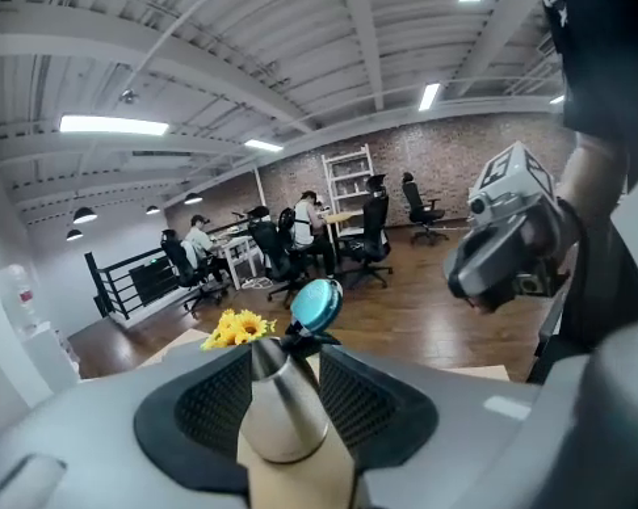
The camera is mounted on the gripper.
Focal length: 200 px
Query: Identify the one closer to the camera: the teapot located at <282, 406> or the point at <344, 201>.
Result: The nearer one is the teapot located at <282, 406>.
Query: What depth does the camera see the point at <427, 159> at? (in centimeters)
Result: It's about 406.5cm away.
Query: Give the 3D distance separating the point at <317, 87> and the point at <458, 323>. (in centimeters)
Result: Somewhere around 374.1cm.
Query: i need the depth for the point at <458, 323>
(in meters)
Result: About 1.498m.
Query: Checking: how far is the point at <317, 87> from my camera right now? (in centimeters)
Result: 274.5cm or so.
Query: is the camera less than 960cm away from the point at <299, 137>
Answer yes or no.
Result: yes
